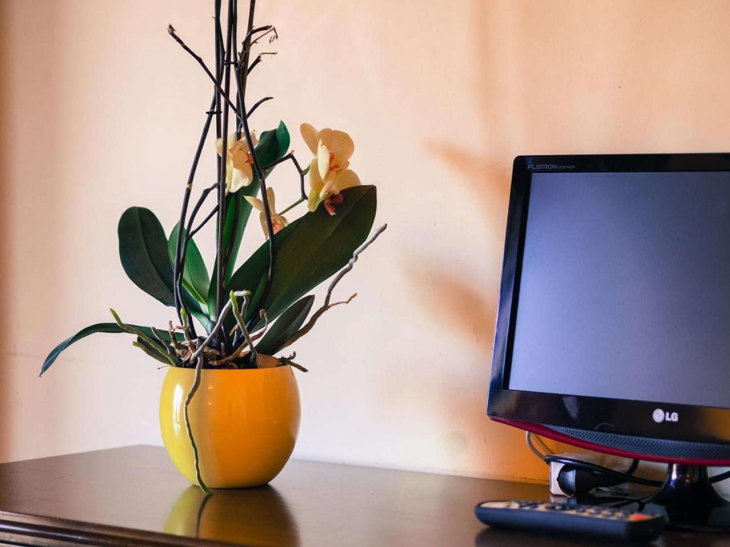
[request] Determine whether the glossy yellow planter is located at a distance greater than 2 meters from the camera. Return a boolean.
[reply] false
[request] What's the distance from my viewpoint to the dark green leaf seen at (243,208)?
[reply] 1.26 meters
[request] How long would a straight line from the glossy yellow planter seen at (231,423) to the pale yellow orchid flower seen at (328,166) be?
[reply] 0.28 meters
[request] please estimate depth for the point at (413,43)
[reply] 1.34 meters
